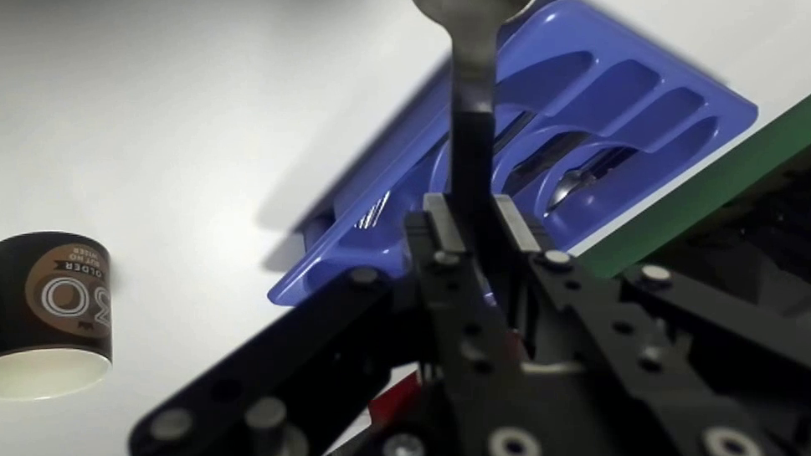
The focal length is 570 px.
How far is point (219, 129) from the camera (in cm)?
37.3
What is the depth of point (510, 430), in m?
0.074
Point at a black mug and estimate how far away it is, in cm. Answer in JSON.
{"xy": [34, 346], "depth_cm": 35.7}
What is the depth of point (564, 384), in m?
0.089
